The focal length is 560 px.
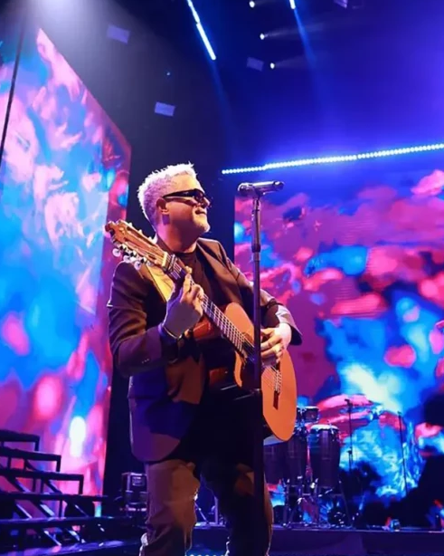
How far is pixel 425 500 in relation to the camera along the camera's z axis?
8.54 meters

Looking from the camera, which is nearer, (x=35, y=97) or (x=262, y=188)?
(x=262, y=188)

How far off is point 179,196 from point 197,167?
919 cm

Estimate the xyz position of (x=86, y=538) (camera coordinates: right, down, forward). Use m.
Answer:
(-1.54, 2.95, 6.03)

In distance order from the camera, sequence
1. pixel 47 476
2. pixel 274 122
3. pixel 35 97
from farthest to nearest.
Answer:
pixel 274 122 → pixel 35 97 → pixel 47 476

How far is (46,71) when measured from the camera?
8.09m

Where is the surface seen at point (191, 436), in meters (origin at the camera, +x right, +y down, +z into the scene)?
(-0.10, 0.52, 1.81)

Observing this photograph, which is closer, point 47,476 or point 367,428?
point 47,476

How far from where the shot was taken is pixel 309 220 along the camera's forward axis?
35.5ft

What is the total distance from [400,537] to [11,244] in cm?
616

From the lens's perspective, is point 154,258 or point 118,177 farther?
point 118,177

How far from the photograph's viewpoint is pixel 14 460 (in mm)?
6531

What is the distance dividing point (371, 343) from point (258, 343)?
846 cm

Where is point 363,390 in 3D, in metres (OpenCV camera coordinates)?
(2.40, 1.92, 9.48)

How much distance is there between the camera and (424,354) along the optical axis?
9501 mm

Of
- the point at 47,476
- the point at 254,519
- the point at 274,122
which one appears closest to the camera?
the point at 254,519

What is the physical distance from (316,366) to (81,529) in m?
5.03

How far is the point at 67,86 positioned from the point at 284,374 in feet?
25.0

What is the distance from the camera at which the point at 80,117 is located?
8.97 m

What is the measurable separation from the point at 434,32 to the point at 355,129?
6.95 feet

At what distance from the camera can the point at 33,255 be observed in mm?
7331

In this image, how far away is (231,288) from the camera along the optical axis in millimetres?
2230

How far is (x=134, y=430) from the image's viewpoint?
1853 mm
